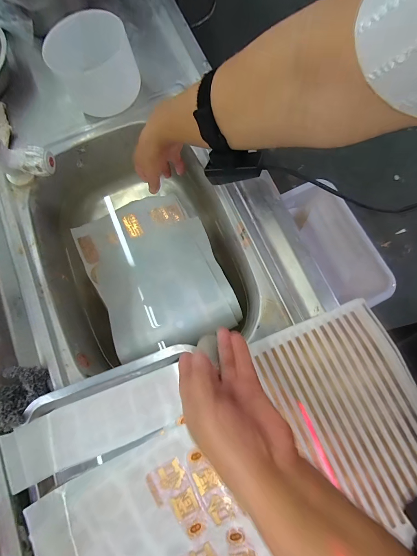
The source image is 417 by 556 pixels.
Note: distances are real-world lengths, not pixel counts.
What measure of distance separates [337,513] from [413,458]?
22.9cm

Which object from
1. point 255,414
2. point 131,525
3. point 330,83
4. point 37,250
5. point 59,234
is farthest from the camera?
point 59,234

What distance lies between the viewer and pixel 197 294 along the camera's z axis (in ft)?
1.56

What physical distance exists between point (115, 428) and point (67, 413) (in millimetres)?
67

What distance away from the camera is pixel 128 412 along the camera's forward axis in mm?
348

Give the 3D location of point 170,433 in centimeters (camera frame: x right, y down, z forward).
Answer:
(-4.9, 19.9, 33.9)

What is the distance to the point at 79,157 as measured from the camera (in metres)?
0.47

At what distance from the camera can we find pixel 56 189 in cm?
46.4

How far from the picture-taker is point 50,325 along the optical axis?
1.264 ft

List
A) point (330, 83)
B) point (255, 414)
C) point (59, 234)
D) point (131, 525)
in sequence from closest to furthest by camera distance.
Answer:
point (330, 83), point (255, 414), point (131, 525), point (59, 234)

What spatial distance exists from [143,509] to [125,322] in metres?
0.26

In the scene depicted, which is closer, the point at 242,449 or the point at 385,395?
the point at 242,449

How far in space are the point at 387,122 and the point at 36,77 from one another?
565 millimetres

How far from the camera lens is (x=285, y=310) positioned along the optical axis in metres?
0.37

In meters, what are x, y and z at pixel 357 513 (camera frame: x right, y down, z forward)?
(0.099, 0.156, 0.176)

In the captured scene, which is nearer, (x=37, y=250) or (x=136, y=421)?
(x=136, y=421)

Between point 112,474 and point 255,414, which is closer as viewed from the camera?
point 255,414

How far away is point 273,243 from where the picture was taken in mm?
394

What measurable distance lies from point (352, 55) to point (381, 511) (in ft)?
1.48

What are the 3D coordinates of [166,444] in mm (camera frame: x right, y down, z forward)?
(-54, 212, 337)

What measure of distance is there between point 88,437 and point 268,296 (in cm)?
30.4

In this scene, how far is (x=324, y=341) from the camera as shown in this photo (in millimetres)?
351

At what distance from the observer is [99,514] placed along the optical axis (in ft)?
1.06
